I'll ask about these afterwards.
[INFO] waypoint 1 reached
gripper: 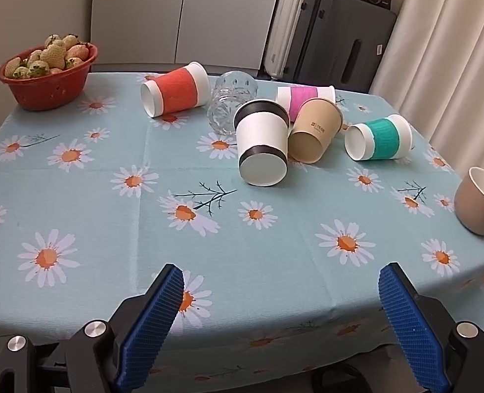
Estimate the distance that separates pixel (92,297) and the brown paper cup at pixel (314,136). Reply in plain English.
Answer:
I get 30.9 centimeters.
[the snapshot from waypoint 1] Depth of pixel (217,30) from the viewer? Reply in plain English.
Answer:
Around 149.5 centimeters.
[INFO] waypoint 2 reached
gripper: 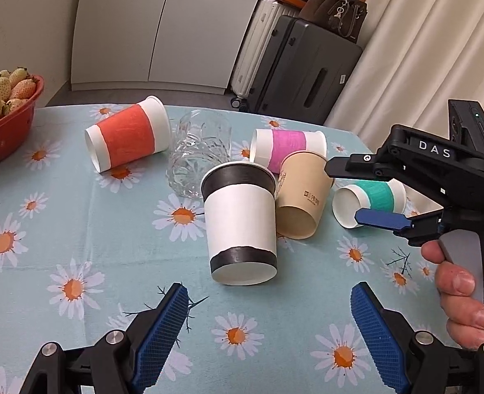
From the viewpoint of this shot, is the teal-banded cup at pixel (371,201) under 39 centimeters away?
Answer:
yes
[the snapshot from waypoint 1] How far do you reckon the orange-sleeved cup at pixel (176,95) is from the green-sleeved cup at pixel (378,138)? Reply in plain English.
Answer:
My estimate is 30.0 centimeters.
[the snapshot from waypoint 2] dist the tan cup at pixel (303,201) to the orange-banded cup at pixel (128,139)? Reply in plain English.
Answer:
~19.6 centimeters
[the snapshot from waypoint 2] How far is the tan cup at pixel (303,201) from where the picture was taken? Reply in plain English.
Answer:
Approximately 24.5 centimeters.
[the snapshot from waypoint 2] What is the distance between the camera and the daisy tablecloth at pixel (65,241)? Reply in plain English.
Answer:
It's 19.4 centimeters away.
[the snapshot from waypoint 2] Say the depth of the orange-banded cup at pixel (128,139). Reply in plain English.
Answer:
Maybe 25.2 centimeters.
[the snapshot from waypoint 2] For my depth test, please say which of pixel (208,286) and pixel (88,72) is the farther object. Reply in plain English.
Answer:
The farther one is pixel (88,72).
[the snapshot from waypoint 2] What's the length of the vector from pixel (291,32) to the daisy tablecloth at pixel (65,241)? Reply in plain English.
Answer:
115.8 centimeters or so.
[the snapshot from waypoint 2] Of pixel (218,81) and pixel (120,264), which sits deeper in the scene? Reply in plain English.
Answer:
Pixel (218,81).
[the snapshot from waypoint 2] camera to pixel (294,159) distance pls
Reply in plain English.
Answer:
That's 29.2 centimeters.
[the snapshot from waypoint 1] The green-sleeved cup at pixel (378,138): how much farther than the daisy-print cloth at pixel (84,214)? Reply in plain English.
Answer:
Around 12.0 centimeters deeper.
